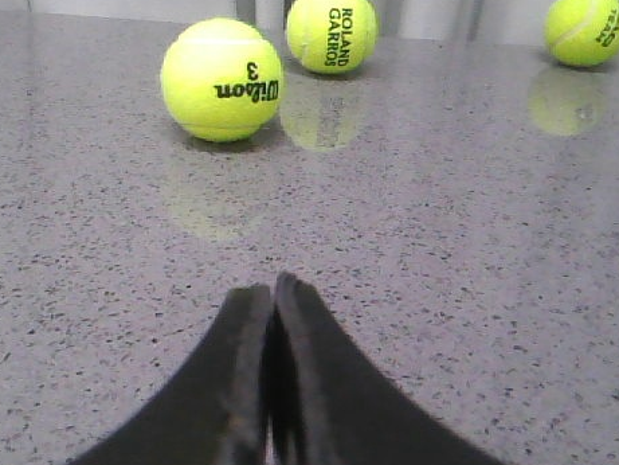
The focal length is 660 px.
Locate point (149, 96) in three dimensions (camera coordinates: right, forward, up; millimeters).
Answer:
(-105, 427, 90)

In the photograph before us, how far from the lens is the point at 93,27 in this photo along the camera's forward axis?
0.56 metres

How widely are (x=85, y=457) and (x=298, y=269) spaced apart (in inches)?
8.00

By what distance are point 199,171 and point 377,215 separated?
0.310 feet

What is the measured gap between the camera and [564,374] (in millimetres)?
230

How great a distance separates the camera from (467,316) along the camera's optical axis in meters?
0.25

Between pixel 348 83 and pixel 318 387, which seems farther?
pixel 348 83

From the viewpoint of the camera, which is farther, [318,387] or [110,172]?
[110,172]

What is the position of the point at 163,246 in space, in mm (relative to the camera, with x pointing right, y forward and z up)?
(-61, 273, -6)

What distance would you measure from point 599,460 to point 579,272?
0.337ft

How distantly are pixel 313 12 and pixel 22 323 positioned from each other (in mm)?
313

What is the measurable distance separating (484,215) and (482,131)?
117 mm

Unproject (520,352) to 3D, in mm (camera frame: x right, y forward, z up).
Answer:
(72, 238, -41)

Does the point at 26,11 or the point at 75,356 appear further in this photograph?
the point at 26,11

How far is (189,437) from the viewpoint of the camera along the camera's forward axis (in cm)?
6.9

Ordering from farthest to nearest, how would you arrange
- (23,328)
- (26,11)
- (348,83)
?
(26,11) > (348,83) > (23,328)

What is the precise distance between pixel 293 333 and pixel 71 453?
0.386 ft

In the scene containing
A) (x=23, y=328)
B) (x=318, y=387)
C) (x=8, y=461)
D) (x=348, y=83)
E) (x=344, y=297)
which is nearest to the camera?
(x=318, y=387)

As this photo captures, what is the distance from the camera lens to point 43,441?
185mm

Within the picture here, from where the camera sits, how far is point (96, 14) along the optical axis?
59.5 centimetres

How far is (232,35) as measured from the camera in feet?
1.10

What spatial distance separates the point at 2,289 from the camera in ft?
0.79

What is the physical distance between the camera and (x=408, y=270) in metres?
0.27
